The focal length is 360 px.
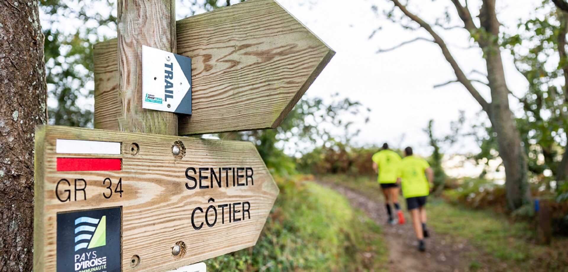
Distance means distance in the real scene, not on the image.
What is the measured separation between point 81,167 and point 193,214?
492 millimetres

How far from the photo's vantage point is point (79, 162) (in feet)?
3.84

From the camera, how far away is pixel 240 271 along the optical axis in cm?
358

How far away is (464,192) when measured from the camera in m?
12.7

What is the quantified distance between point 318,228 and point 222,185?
5.60 metres

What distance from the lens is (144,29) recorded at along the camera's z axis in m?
1.57

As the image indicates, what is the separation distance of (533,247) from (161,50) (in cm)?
864

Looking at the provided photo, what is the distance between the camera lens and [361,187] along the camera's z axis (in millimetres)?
17391

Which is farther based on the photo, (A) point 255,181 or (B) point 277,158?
(B) point 277,158

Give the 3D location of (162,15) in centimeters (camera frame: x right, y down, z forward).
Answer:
(-54, -54, 163)

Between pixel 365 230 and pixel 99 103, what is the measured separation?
28.8ft

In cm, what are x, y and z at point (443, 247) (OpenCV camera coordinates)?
(362, 252, 827)

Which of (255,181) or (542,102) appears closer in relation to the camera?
(255,181)

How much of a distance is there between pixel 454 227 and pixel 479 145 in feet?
17.2

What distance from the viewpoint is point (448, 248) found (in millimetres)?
8125

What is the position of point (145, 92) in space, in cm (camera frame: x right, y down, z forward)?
(-58, -18, 151)

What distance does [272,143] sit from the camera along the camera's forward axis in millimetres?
5699

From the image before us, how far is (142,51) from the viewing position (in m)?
1.52

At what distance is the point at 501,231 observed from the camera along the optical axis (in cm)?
891

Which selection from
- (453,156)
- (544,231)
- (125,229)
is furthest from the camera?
(453,156)

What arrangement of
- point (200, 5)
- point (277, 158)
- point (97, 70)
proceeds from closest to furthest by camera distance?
point (97, 70), point (200, 5), point (277, 158)

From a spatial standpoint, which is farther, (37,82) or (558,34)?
(558,34)

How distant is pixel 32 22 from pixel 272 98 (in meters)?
1.35
